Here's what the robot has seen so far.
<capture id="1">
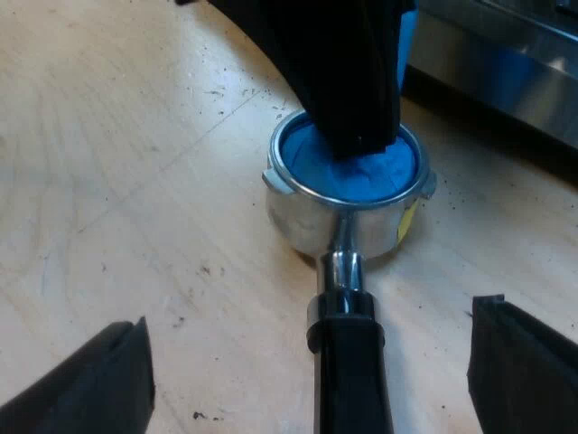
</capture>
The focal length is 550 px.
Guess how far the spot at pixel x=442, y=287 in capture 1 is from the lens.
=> 21.7 cm
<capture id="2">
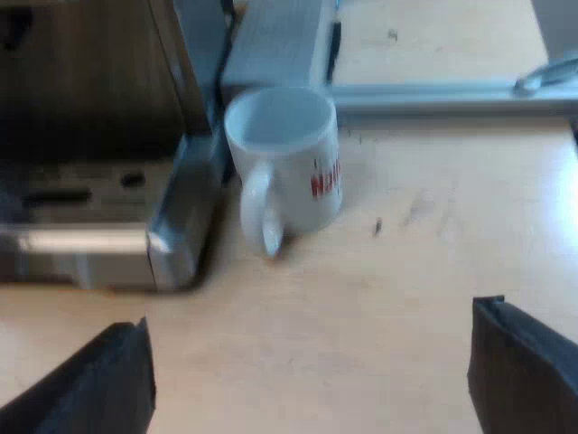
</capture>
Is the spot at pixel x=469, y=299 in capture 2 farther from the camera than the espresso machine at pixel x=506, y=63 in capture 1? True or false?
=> True
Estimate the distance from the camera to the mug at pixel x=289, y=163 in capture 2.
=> 38.5 cm
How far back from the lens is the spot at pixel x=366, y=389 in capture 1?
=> 16.9 cm
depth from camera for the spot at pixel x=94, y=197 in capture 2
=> 41.9 cm
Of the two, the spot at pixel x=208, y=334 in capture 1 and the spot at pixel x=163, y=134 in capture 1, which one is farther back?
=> The spot at pixel x=163, y=134 in capture 1
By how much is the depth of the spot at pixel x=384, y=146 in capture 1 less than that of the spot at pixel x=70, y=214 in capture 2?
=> 23.4 cm
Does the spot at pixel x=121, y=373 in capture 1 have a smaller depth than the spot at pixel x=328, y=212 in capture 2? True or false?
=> True
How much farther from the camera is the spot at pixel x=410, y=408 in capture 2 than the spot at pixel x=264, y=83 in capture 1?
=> 5.1 cm
